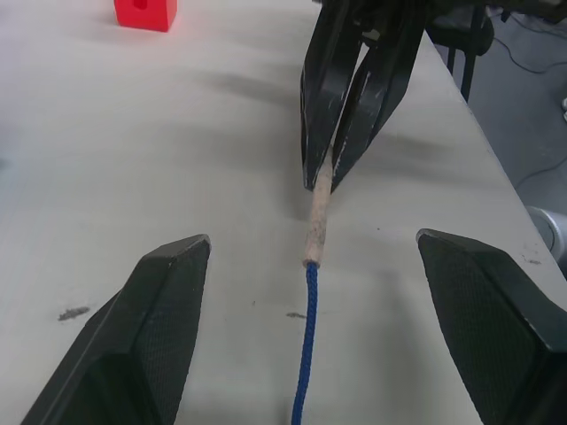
The point at (332, 74) appears at a camera distance of 0.114 metres.
Going straight from the point at (87, 258) to the point at (65, 227) covers 0.016 metres.
As the crow flies, the point at (441, 165) to the point at (556, 274) is 0.063 metres.
Relative to the camera, the point at (441, 165) sits at a depth of 0.162 metres.
